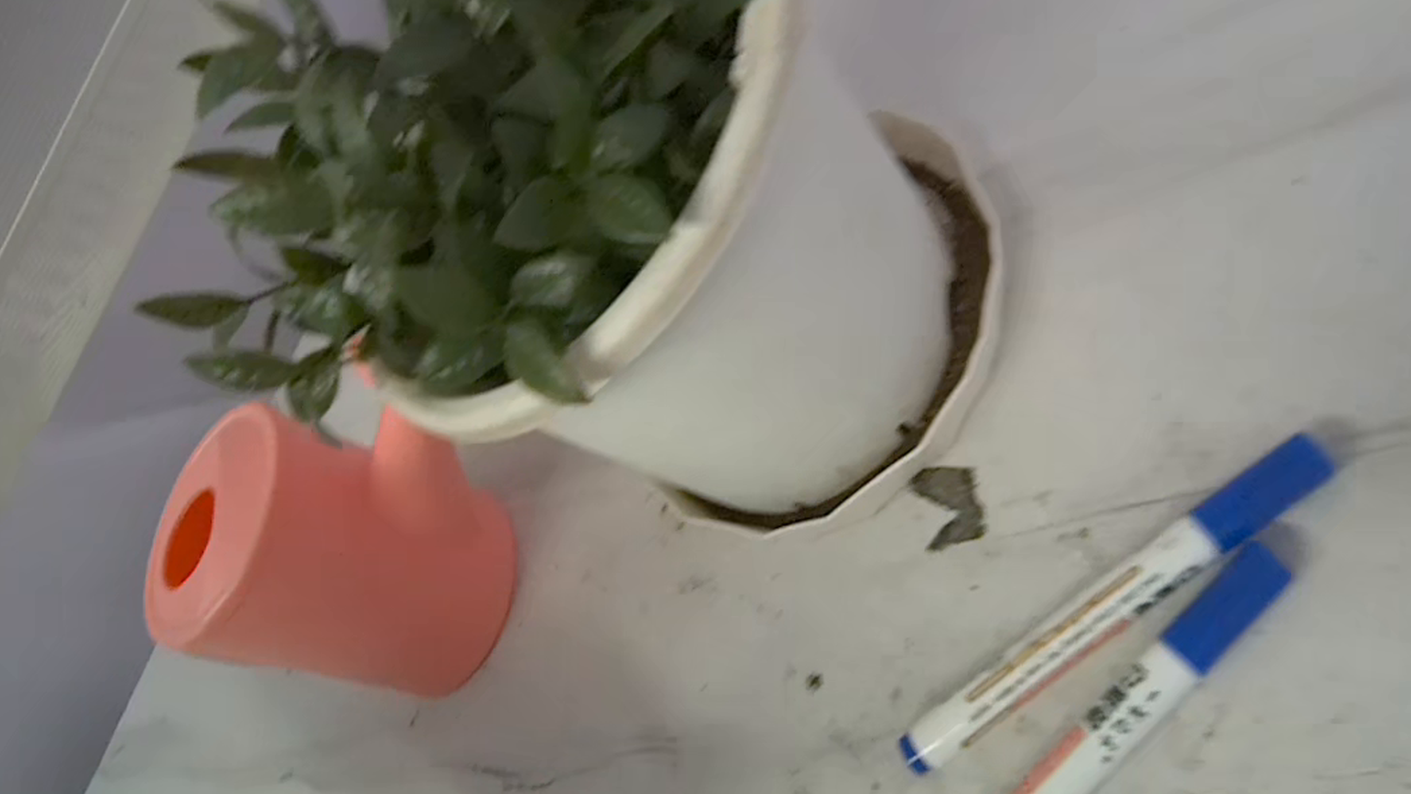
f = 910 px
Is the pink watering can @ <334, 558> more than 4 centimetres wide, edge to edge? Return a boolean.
true
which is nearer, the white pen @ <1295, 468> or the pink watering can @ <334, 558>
white pen
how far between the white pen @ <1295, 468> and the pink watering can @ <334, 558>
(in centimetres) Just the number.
32.3
